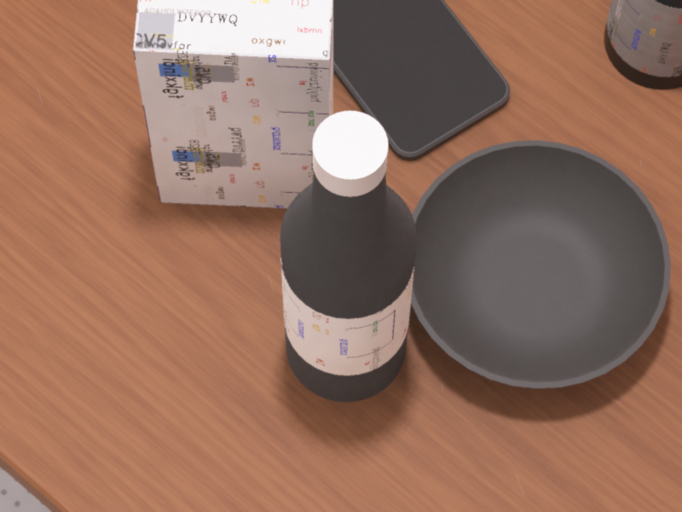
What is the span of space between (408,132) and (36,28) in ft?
0.678

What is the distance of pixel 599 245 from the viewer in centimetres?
108.4

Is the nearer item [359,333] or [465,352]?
[359,333]

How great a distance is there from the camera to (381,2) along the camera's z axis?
1136 mm

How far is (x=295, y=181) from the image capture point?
1.067 m

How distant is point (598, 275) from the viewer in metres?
1.081

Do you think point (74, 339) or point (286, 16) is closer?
point (286, 16)

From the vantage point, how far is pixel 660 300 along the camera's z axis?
1.043 m

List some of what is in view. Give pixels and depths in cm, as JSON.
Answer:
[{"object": "bowl", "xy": [538, 264], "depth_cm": 108.3}]

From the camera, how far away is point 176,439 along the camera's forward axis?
1051mm

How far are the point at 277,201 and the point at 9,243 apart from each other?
137 mm

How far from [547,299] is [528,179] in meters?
0.062

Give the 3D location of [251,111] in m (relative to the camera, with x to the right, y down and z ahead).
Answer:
(-0.042, -0.067, 0.997)

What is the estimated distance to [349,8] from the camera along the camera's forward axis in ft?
3.722

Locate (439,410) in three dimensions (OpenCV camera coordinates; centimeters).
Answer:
(4.8, 7.6, 105.8)

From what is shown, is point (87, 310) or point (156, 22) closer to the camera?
point (156, 22)

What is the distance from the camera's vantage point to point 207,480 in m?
1.043

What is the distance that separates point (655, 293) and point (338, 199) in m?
0.241
